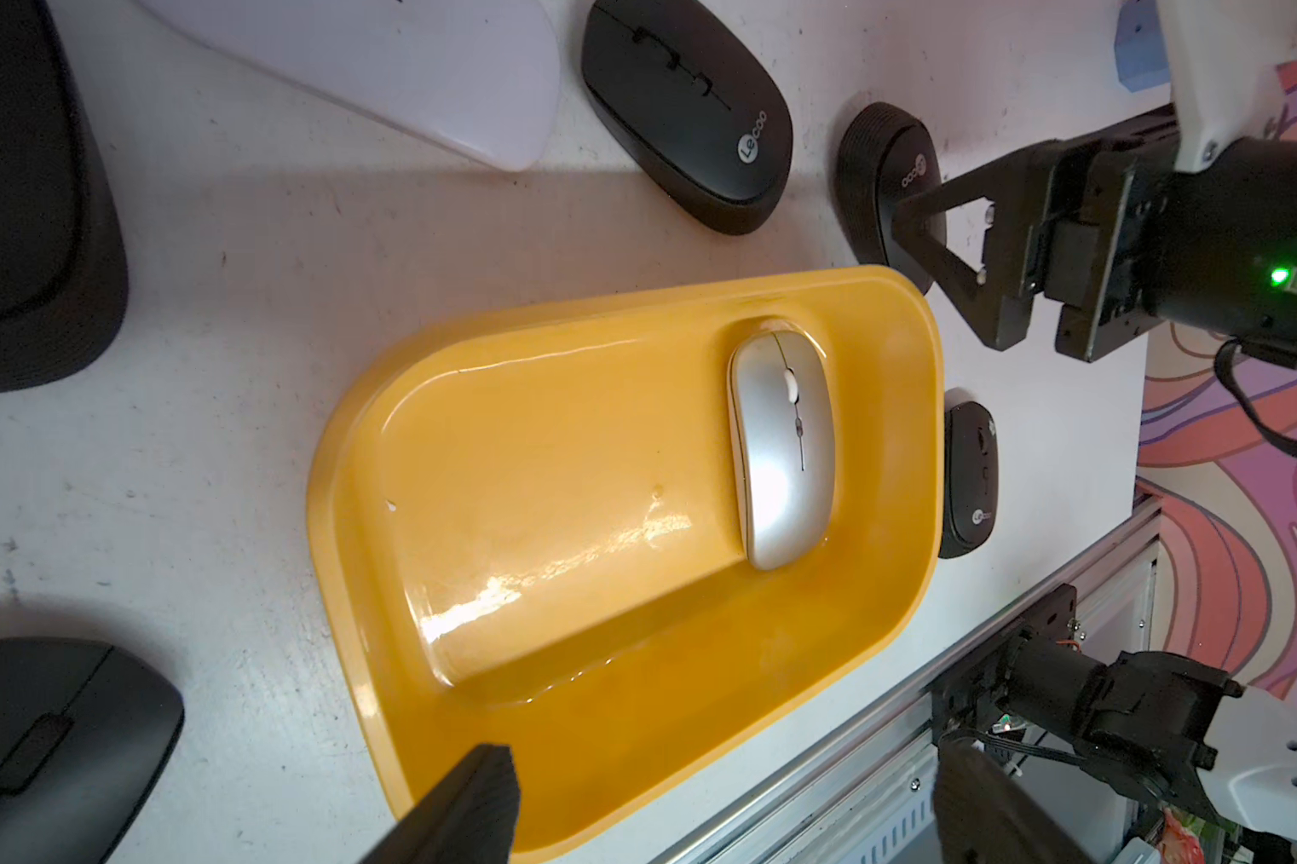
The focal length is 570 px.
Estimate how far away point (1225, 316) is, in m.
0.19
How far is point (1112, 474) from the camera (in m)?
0.54
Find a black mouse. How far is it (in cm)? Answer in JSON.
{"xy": [687, 100], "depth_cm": 21.1}
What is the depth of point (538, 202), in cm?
21.1
